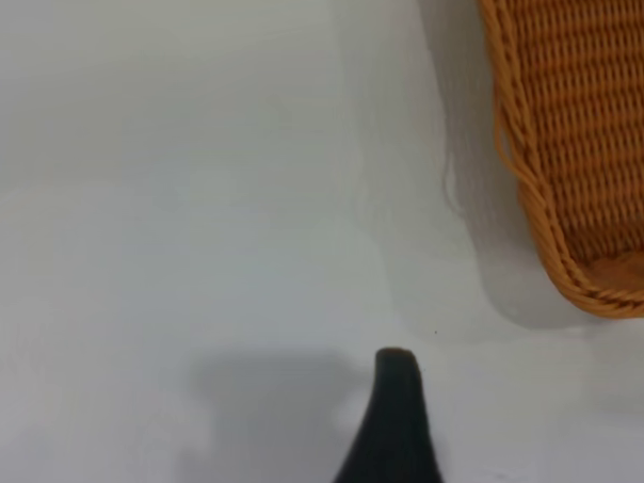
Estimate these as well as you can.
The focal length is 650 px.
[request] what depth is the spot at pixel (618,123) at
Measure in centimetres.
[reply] Around 44.1 centimetres.
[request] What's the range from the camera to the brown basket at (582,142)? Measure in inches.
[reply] The camera is 17.2 inches from the brown basket at (582,142).
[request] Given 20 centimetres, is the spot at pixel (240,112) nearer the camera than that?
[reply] No
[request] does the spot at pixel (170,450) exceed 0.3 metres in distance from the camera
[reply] Yes
